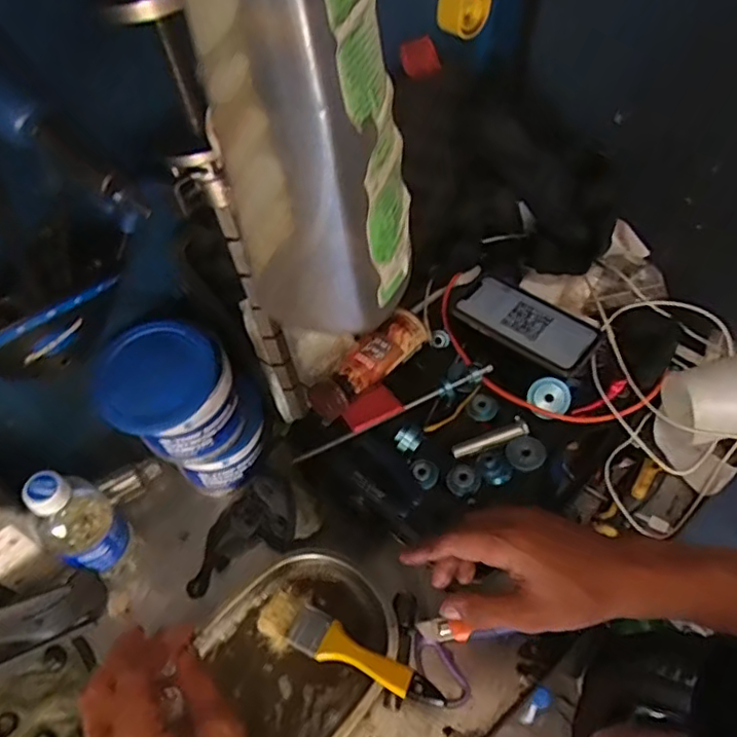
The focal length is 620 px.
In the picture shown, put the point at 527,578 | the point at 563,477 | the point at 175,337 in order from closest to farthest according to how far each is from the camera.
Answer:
the point at 527,578, the point at 175,337, the point at 563,477

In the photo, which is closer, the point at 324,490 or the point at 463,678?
the point at 463,678

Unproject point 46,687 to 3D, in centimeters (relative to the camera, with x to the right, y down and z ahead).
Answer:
(-28.4, 28.1, 54.4)

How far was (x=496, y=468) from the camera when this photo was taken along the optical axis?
589mm

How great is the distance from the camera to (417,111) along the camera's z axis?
0.599m

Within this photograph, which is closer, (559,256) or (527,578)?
(527,578)

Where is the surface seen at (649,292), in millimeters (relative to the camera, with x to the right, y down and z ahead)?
(306, -83, 677)

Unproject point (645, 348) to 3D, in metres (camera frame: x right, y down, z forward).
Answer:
(0.304, -0.021, 0.684)

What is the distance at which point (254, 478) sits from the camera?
0.601 m

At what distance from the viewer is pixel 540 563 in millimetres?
421

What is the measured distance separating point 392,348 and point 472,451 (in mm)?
134

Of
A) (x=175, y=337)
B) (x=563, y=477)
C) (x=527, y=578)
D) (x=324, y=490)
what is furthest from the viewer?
(x=563, y=477)

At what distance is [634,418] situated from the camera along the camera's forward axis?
62.9 centimetres

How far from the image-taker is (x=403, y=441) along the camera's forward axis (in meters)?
0.621

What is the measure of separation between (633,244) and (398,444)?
35.0cm

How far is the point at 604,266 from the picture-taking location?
0.685 metres

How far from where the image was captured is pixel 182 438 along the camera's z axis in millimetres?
533

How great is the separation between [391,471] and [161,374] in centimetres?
23.2

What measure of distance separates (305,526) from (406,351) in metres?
0.206

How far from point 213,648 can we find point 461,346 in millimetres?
388

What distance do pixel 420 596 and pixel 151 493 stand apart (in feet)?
1.004

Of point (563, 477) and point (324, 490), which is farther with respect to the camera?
point (563, 477)

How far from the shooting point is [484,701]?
534 millimetres
